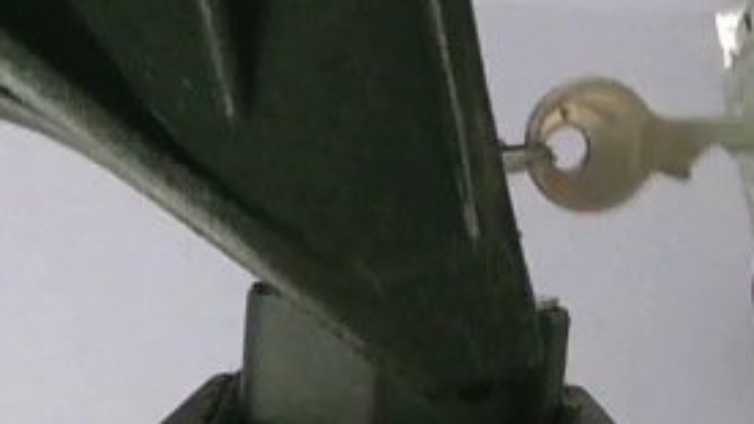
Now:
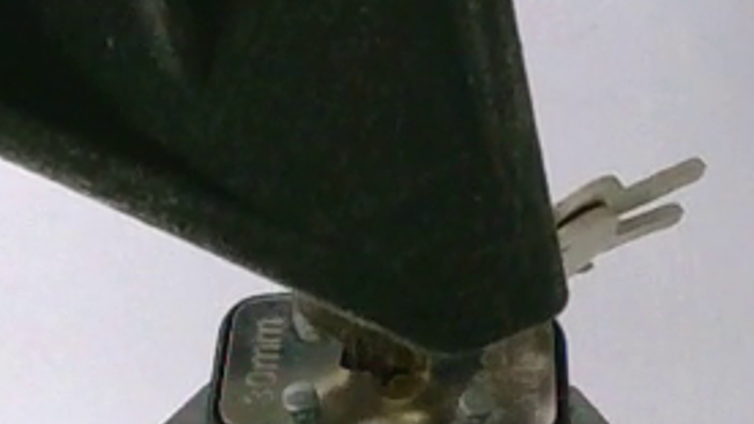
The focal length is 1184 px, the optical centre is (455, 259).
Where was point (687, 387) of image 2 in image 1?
out of view
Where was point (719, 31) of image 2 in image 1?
[681, 366]
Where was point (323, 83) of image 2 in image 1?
moved
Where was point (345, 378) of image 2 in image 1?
moved
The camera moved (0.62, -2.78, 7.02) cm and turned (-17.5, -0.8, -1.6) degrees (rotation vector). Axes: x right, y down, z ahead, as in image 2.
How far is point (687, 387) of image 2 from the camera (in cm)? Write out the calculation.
Match in image 1: out of view, so can't triangulate
Depth by eye ≈ 59.9 cm
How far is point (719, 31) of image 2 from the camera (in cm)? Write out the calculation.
Match in image 1: (681, 366)
Lens distortion: small
With the camera's turn undone = (681, 366) rotated by (17.5, 0.8, 1.6) degrees = (705, 7)
Disparity in y = 7 - 31 = -24 px
Pixels from centre = 7 - 259 = -252 px
Depth = (focal length · move down - pixels from centre · move ahead) / disparity = (1184 · (-2.78) - (-252) · 7.02) / (-24) = (-3291.52 - (-1769.04)) / (-24) = -1522.48 / (-24) = 63.4 cm
